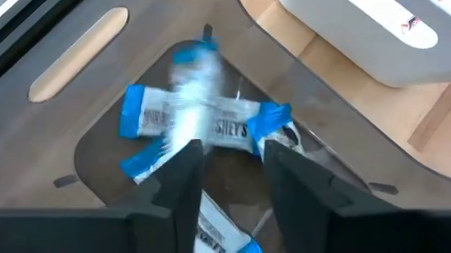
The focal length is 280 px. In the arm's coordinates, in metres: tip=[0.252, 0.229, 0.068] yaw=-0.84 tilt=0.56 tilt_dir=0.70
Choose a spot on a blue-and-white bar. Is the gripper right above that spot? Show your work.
Blue-and-white bar: pixel (189, 109)
Going straight down, the gripper lands at: (223, 155)
Error right in the picture ~ -0.021 m
Error up in the picture ~ 0.026 m
Picture right, in the arm's axes = (cos(yaw), sin(yaw)) = (cos(-0.84), sin(-0.84)) = (0.667, -0.745)
Picture up, in the arm's axes = (-sin(yaw), cos(yaw)) = (0.745, 0.667)
Move = error right * picture right + error up * picture up = -0.021 * (0.667, -0.745) + 0.026 * (0.745, 0.667) = (0.005, 0.033) m
Target = tip + move = (0.252, 0.229) + (0.005, 0.033) = (0.257, 0.262) m
Length of the move = sqrt(0.005**2 + 0.033**2) = 0.033 m
Lined up (within 0.02 m)? 0.033 >= 0.02, so no
